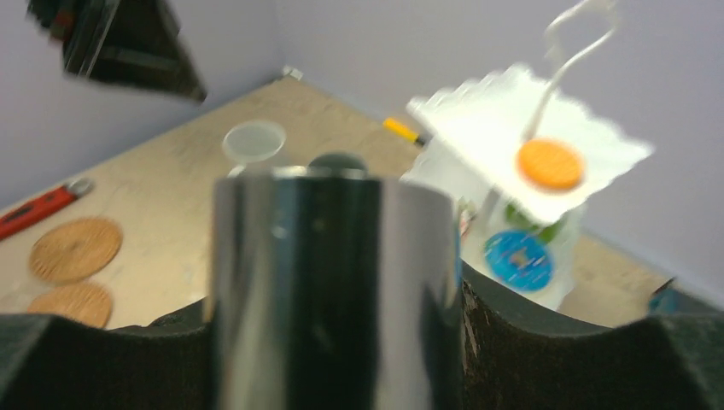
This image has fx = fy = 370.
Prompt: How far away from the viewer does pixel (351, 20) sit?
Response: roughly 680 mm

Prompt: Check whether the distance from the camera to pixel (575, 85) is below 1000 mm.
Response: yep

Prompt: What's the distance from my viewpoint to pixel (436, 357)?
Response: roughly 78 mm

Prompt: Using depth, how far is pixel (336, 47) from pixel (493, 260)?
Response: roughly 569 mm

